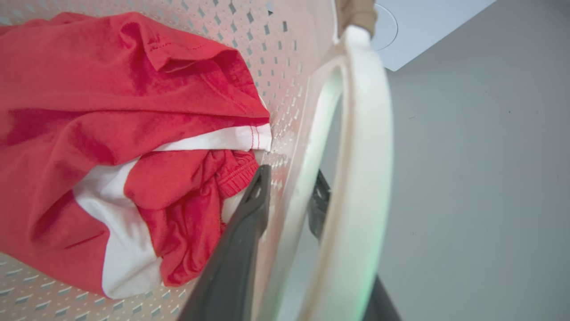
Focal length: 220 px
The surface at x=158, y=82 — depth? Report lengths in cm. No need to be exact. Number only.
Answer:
17
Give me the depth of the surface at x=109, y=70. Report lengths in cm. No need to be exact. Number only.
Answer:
16
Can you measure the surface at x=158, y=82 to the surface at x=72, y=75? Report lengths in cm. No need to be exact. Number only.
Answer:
5
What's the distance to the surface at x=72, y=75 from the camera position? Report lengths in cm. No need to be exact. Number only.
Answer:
15
